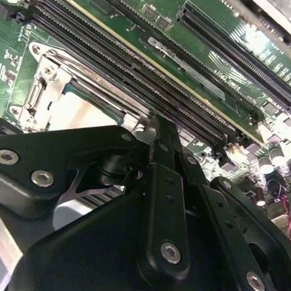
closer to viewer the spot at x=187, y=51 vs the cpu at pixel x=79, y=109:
The spot at x=187, y=51
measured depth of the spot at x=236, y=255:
0.071 meters
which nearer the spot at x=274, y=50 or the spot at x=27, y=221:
The spot at x=27, y=221
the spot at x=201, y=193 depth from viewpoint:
0.096 meters
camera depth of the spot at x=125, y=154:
0.110 meters
